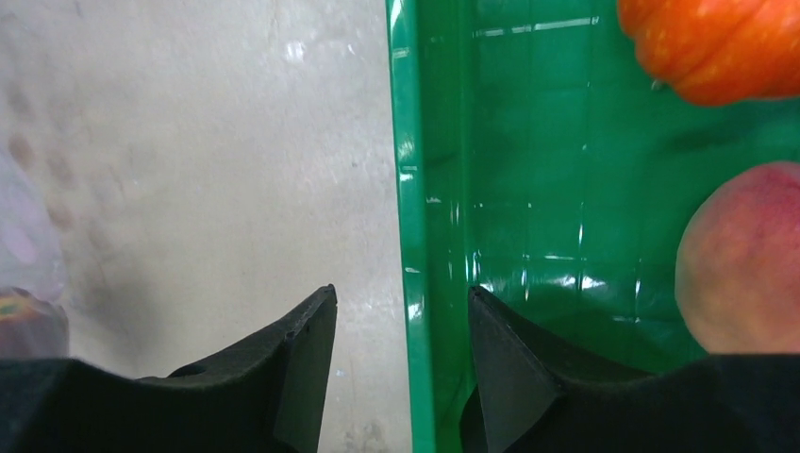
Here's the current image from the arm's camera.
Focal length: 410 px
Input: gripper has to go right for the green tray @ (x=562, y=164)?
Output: Yes
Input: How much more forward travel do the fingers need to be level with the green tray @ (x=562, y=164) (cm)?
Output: 7.1 cm
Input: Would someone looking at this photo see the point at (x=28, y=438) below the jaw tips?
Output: Yes
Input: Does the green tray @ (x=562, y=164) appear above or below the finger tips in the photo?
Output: Above
